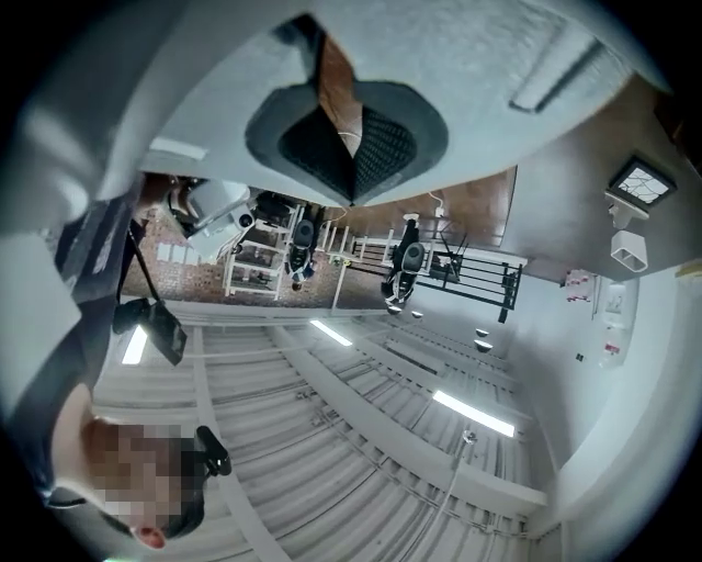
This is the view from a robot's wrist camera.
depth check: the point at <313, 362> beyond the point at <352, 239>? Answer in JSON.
{"estimate": false}
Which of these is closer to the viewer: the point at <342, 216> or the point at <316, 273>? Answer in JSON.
{"estimate": "point at <342, 216>"}
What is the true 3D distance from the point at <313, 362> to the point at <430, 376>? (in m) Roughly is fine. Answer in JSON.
{"estimate_m": 2.3}
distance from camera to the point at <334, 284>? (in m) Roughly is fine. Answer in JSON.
{"estimate_m": 4.9}
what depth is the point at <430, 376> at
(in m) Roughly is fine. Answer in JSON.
{"estimate_m": 2.9}
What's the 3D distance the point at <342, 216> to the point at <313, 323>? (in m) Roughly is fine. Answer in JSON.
{"estimate_m": 2.3}
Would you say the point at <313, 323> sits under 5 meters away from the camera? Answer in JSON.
{"estimate": true}
